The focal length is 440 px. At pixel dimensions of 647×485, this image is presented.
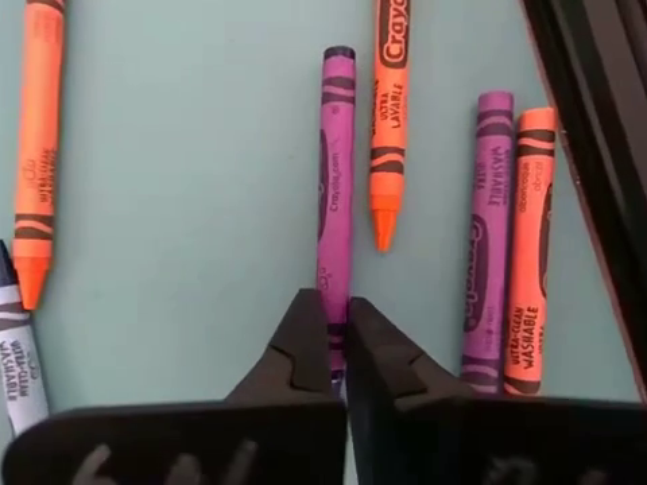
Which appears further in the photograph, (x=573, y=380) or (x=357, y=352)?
(x=573, y=380)

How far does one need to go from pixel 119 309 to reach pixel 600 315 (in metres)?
0.109

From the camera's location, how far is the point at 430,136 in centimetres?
10.2

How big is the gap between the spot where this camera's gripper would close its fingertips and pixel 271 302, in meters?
0.018

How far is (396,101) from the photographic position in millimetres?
98

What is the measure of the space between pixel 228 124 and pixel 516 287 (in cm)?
7.4

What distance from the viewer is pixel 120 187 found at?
98mm

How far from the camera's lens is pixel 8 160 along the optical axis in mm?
98

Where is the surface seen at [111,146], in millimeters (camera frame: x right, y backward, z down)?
(-49, -99, -22)

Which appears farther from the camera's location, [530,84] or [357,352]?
[530,84]

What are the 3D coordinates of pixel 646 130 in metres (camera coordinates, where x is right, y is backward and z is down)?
(0.069, -0.100, -0.024)

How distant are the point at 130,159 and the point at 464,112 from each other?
3.04 inches

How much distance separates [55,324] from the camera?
96 mm

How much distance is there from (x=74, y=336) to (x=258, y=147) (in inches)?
2.36

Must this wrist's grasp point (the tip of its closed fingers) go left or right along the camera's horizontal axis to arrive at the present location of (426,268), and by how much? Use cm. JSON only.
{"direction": "right", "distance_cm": 2.1}

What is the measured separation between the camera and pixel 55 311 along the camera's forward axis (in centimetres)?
9.7

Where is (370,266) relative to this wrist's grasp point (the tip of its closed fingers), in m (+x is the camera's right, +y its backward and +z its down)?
(0.009, 0.007, -0.014)

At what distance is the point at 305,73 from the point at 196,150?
0.100 ft

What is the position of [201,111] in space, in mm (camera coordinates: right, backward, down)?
(-28, -98, -30)

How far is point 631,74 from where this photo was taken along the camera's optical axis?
10.0 centimetres

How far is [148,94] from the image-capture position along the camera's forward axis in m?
0.099

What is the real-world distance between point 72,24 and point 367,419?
0.357 feet

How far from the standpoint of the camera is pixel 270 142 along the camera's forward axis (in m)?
0.099
